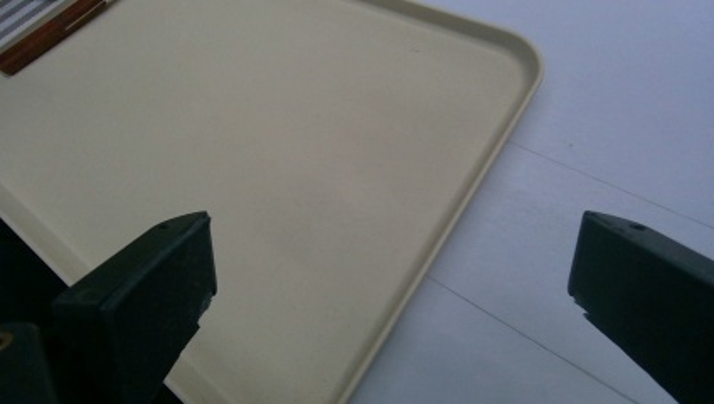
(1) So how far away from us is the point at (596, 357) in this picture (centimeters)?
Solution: 17
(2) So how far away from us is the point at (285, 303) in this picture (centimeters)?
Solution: 19
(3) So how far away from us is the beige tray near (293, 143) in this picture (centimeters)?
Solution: 24
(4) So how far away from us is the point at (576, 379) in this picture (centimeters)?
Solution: 17
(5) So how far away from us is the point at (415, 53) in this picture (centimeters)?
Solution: 26
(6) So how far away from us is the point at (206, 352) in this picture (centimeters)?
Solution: 19
